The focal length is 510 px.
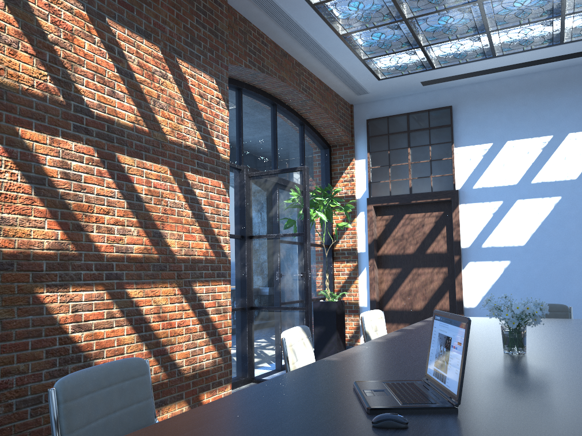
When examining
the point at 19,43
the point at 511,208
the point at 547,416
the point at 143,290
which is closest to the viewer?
the point at 547,416

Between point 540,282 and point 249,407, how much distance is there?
6.41m

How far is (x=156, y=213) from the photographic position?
404cm

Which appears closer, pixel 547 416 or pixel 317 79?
pixel 547 416

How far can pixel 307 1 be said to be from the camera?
5281mm

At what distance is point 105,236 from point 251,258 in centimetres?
262

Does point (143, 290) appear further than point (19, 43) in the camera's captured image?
Yes

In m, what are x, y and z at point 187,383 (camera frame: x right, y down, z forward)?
(-0.87, 1.38, 4.21)

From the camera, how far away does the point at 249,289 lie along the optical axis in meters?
5.93

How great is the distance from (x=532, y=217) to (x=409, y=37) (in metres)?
3.03

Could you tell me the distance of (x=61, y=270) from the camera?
127 inches

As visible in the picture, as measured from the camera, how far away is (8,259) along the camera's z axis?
2909 millimetres

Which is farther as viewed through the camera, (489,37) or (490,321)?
(489,37)

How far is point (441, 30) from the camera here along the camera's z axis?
19.6 ft

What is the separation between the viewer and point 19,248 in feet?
9.76

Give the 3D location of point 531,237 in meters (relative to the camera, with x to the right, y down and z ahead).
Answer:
(3.33, 0.27, 7.05)

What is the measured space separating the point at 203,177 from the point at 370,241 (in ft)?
13.2

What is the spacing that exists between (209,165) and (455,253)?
4245 mm

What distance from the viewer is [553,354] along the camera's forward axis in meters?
2.52

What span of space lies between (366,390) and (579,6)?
216 inches

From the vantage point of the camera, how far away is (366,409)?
4.97 ft

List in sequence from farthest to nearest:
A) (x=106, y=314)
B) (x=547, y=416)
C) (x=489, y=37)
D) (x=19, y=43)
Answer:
(x=489, y=37), (x=106, y=314), (x=19, y=43), (x=547, y=416)

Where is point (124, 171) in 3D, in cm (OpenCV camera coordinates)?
(-122, -34, 377)
